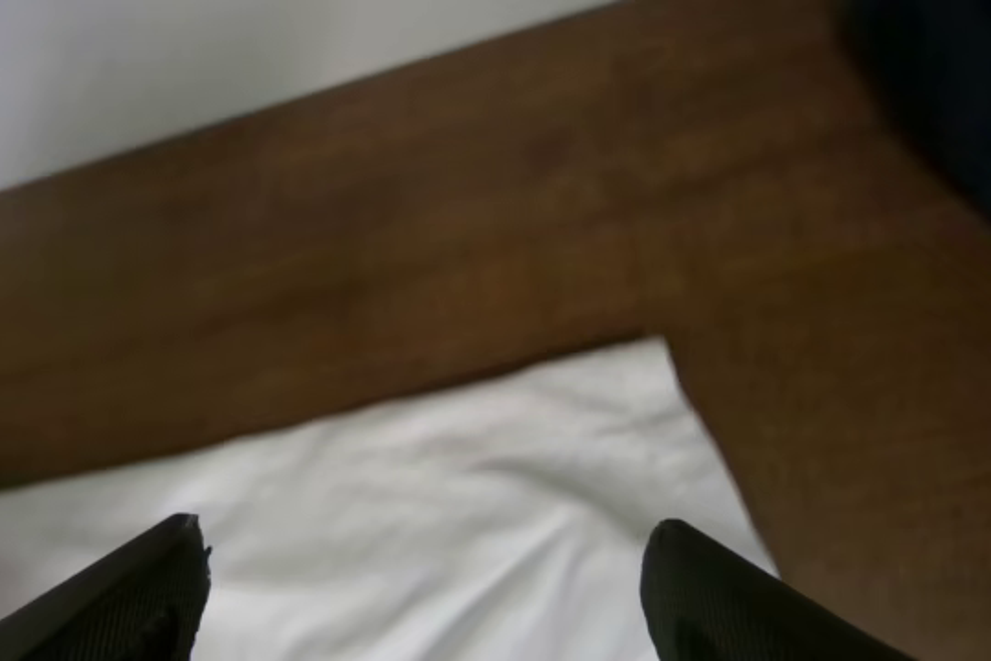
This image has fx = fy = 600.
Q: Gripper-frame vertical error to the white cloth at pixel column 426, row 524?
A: 9.3 cm down.
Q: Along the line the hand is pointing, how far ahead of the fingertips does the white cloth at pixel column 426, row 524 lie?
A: 10.6 cm.
